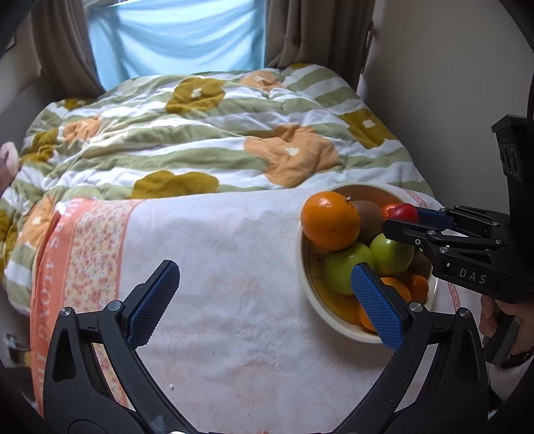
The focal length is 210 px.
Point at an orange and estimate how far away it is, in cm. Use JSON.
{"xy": [329, 219], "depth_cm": 17.2}
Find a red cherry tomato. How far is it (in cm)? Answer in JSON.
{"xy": [405, 211], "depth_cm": 15.6}
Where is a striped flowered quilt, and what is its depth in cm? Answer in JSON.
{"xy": [166, 136], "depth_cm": 59.3}
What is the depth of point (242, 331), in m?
0.174
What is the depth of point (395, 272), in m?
0.173
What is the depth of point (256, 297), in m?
0.196
